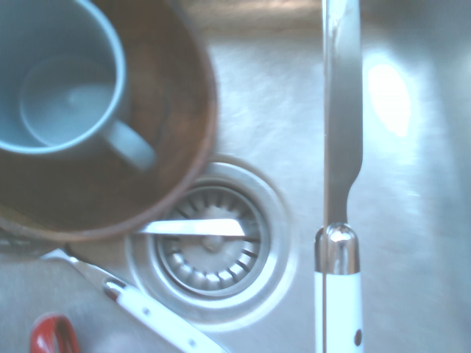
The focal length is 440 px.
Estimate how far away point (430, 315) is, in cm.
29.7
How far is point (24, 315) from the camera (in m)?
0.28
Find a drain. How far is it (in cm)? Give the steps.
Location: (211, 266)
Opposite edges: (190, 291), (239, 192)
Size in the image = √((239 - 190)² + (291 - 192)²) = 110 px
True size ≈ 7.2 cm
Depth = focal length · true size / size in the image = 440 · 7.2 / 110 = 28.8 cm
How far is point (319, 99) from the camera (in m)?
0.31
